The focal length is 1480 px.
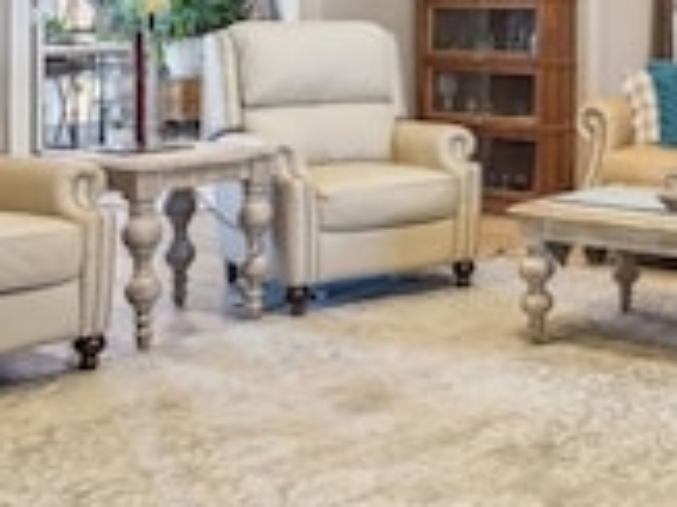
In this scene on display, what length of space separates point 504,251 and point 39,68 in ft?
8.51

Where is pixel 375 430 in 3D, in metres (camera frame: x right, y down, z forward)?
(0.10, 0.45, 3.86)

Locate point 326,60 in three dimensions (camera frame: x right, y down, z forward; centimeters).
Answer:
(-3, -74, 589)

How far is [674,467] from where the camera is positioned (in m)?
3.38

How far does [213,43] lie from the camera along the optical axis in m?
5.79

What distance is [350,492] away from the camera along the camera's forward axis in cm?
337

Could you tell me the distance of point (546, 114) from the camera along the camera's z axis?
7.42m

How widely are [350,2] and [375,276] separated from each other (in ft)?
8.24

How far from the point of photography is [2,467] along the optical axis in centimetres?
372

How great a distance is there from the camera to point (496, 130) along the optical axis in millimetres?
7699

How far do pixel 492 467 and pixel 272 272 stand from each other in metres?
2.13

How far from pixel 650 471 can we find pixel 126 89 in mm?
7419

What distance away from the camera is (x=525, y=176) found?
7.65m

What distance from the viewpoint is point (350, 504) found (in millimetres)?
3285

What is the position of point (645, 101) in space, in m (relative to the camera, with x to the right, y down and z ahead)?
(1.26, -0.63, 6.07)

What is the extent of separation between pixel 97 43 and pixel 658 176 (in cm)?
491

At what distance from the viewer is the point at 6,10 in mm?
7529
